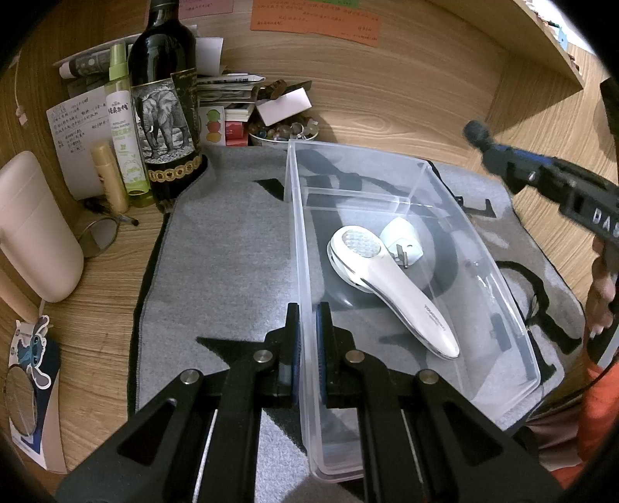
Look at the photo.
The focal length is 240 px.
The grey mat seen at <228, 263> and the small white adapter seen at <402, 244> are 16.0 cm apart.
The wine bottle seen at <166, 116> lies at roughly 16.4 cm from the camera.
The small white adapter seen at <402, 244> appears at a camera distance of 20.7 cm.
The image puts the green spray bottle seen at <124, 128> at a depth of 17.4 cm.
